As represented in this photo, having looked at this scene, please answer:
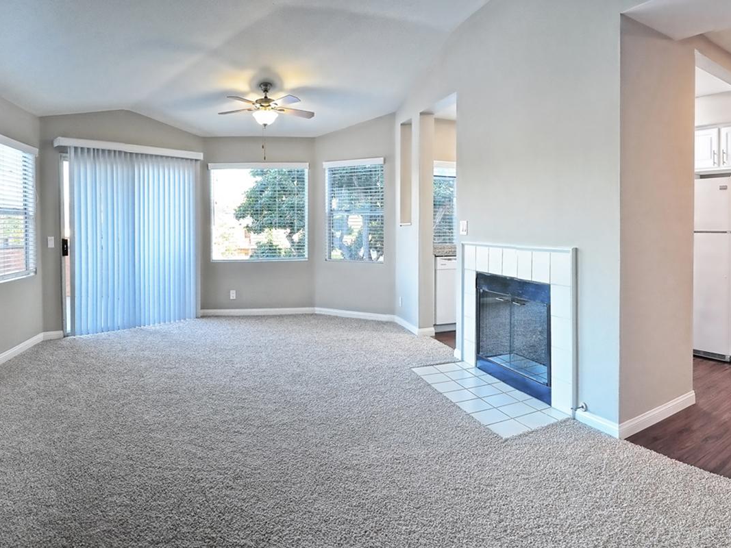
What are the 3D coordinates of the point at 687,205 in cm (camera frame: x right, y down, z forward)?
(205, -44, 295)

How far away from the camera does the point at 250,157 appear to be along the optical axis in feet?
21.7

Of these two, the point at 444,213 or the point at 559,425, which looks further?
the point at 444,213

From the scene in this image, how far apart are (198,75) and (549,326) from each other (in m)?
3.88

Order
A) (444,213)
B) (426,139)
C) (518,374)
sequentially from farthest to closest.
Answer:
1. (444,213)
2. (426,139)
3. (518,374)

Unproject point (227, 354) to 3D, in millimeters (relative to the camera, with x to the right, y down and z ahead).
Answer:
(-1322, 774, 4565)

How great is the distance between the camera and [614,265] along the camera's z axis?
262cm

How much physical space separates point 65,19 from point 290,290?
4.20 metres

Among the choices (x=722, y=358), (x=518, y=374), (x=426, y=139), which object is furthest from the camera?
(x=426, y=139)

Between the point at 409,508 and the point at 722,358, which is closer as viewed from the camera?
the point at 409,508

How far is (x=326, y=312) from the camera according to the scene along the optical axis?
6.73 metres

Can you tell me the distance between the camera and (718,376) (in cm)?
376

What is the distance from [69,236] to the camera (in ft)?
17.3

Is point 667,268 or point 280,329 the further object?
point 280,329

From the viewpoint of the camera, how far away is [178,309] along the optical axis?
625cm

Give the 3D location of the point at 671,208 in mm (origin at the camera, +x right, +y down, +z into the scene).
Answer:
(1888, -403, 2857)

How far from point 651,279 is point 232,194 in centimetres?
536

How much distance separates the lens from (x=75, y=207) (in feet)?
17.2

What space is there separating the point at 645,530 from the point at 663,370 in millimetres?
1398

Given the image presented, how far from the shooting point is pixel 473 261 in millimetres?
3975

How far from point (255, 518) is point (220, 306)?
5.07m

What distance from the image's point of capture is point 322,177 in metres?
6.65

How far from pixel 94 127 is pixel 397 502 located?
532 cm
